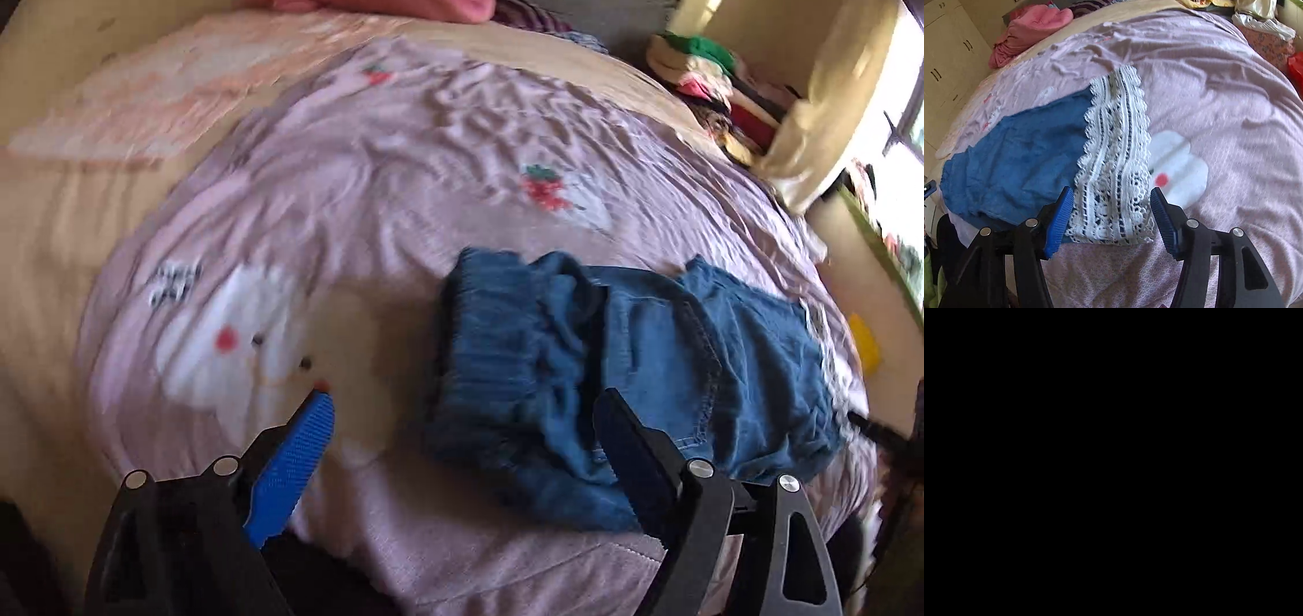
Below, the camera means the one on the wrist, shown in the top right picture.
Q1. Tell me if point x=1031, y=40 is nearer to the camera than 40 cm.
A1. No

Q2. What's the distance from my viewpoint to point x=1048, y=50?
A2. 55.3 cm

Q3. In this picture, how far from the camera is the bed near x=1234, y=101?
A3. 15.5 cm

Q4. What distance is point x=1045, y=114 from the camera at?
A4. 23.7 cm

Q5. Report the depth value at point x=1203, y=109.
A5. 16.4 cm

